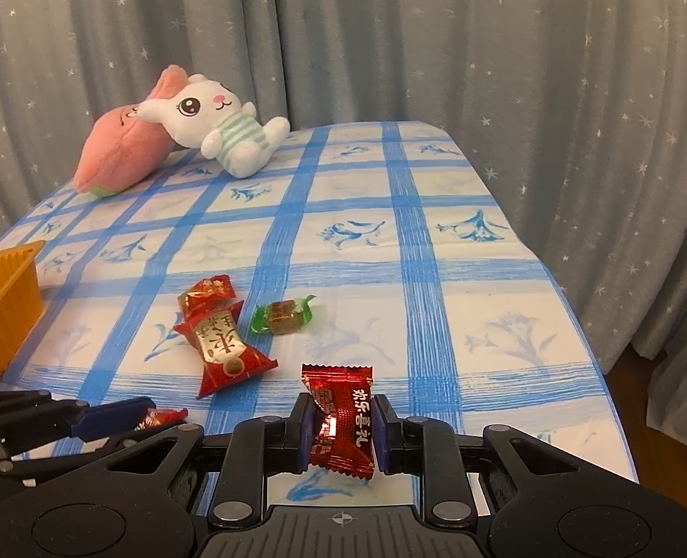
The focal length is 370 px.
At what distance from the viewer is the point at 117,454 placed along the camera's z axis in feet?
0.218

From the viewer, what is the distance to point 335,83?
60.1 cm

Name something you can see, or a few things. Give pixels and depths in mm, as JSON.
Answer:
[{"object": "white plush rabbit", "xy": [216, 118], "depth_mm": 425}, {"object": "dark red candy", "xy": [343, 420], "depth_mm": 132}]

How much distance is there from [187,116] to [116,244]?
17.8 cm

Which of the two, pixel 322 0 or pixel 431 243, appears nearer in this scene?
pixel 431 243

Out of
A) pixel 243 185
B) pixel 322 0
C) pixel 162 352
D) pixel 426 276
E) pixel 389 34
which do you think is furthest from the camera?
pixel 389 34

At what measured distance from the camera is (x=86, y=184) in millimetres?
425

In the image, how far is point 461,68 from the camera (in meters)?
0.612

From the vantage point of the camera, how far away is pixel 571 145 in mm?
720

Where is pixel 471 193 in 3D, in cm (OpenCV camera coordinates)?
(13.7, -9.4, 38.0)

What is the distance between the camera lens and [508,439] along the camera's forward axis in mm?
78

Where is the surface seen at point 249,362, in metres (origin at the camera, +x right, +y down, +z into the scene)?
(-0.054, 0.048, 0.207)

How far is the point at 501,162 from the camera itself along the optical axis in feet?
2.302

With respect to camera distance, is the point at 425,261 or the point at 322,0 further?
the point at 322,0

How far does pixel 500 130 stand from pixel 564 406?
2.101 ft

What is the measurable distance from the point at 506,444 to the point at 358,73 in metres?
0.674

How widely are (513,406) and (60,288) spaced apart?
0.432 metres

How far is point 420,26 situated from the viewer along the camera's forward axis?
570 millimetres
